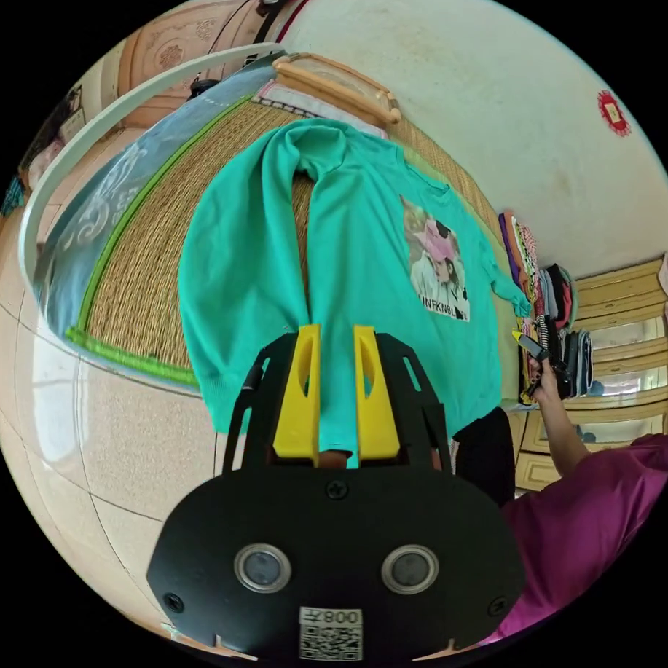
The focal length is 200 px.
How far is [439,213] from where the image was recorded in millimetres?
544

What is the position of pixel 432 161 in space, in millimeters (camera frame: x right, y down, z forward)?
(428, -759, 641)

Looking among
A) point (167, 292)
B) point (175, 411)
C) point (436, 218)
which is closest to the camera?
point (167, 292)

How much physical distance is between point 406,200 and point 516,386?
1012 millimetres

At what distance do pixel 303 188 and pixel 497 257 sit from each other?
3.527ft

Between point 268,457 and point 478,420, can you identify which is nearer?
point 268,457

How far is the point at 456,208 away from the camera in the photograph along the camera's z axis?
615 mm

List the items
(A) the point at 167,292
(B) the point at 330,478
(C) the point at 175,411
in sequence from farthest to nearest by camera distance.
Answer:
(C) the point at 175,411, (A) the point at 167,292, (B) the point at 330,478

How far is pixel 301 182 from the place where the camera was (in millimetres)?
321

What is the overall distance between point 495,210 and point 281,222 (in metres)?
1.62

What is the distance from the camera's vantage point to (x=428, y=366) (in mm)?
394

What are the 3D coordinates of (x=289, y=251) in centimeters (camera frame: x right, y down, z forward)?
(-6.0, -11.1, 26.1)

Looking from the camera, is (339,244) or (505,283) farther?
(505,283)

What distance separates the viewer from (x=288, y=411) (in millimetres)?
74

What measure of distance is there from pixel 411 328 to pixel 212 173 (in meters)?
0.46

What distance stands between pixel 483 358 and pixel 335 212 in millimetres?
591

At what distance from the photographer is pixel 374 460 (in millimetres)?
61

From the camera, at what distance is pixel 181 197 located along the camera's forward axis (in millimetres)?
218

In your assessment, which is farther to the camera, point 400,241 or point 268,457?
point 400,241

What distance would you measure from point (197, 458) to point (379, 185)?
1.21 m

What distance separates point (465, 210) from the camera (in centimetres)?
65.4

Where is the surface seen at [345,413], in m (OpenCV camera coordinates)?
(0.016, 0.111, 0.274)

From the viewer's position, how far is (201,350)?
201mm
